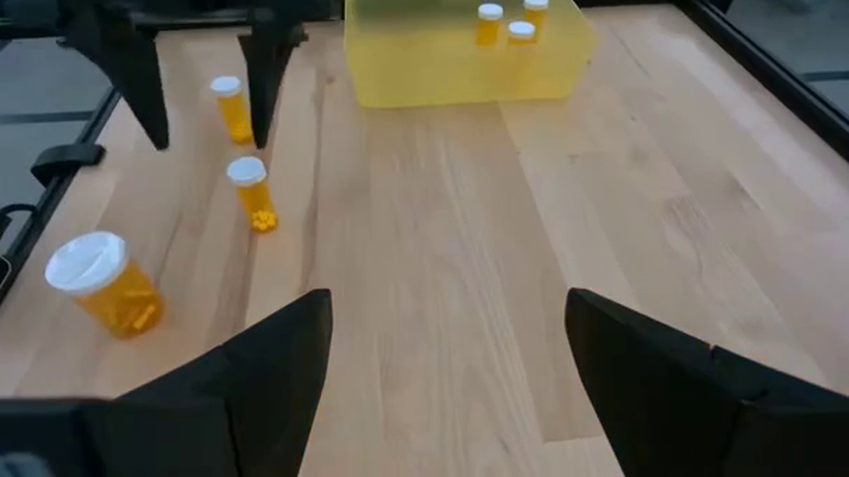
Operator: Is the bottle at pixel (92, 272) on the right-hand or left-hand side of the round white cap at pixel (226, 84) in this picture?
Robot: left
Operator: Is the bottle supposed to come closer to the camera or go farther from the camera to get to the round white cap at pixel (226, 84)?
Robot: farther
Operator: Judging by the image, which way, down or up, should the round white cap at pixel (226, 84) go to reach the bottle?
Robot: down
